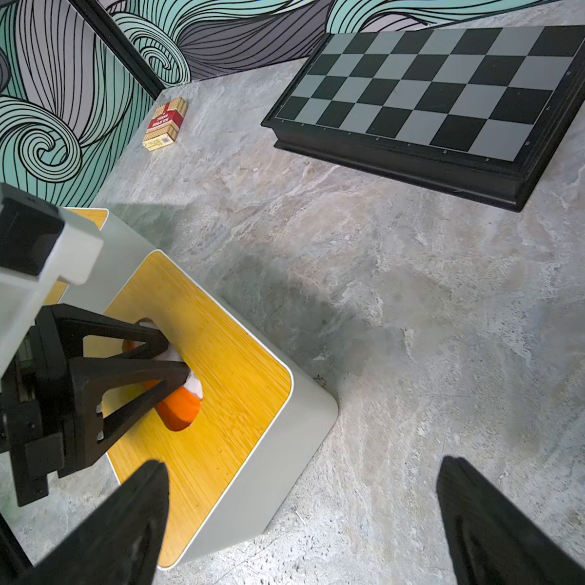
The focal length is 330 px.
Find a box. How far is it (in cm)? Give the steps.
Position in the image: (164, 126)
Endpoints: (155, 149), (175, 99)
Size in pixels = sqrt((175 - 155)^2 + (149 - 99)^2) = 54 px
True size ≈ 10.1 cm
Distance from the camera = focal length * true size / size in pixels = 330 * 10.1 / 54 = 61.7 cm
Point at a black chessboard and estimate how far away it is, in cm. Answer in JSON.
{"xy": [447, 110], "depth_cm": 29.8}
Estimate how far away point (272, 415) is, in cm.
20.7
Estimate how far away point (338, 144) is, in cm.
34.6
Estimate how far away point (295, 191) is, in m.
0.389
